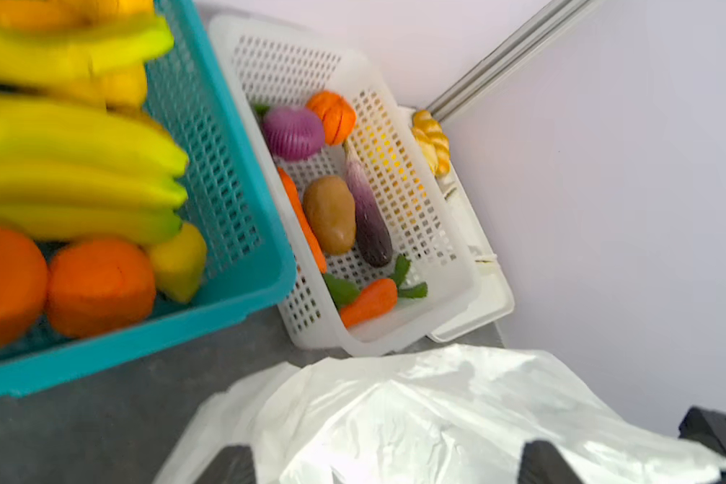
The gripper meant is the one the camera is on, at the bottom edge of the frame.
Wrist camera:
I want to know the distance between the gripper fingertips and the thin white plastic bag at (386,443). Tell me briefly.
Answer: Distance is 0.116 metres.
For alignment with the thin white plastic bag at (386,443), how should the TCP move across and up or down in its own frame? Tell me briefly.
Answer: Go 0.006 metres to the right and 0.087 metres down.
